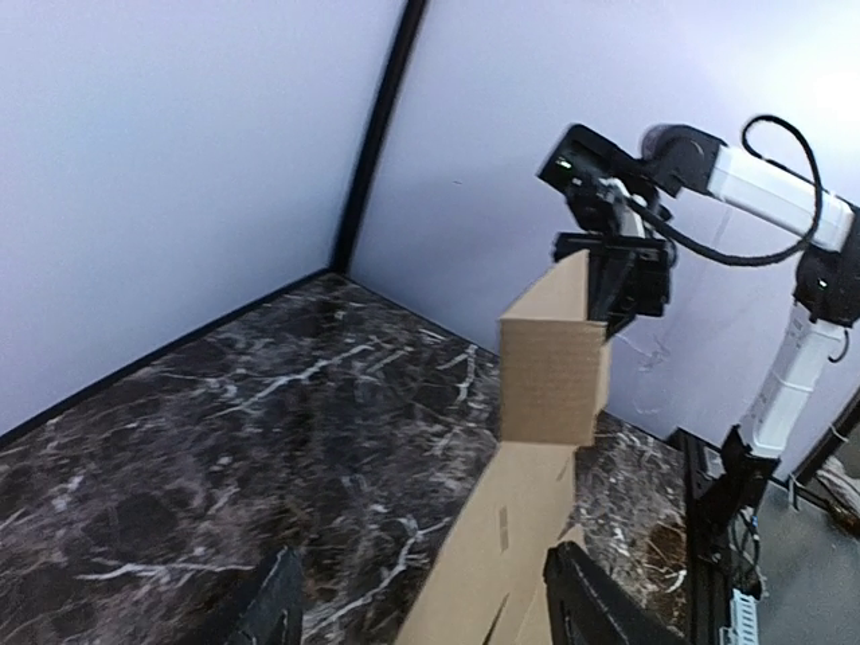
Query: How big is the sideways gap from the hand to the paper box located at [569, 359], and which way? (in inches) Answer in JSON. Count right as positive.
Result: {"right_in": 2.2}
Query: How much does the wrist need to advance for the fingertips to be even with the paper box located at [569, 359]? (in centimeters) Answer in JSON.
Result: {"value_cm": 9.3}
